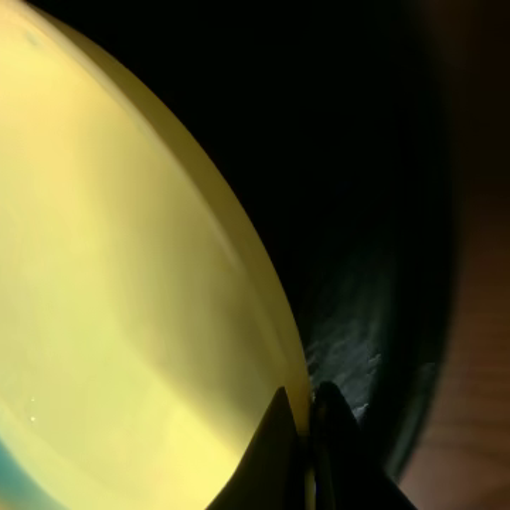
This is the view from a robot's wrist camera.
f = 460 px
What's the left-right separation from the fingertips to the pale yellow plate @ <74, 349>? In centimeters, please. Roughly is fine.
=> I'd say 5 cm left.
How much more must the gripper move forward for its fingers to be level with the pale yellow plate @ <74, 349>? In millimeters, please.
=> Around 18 mm forward.
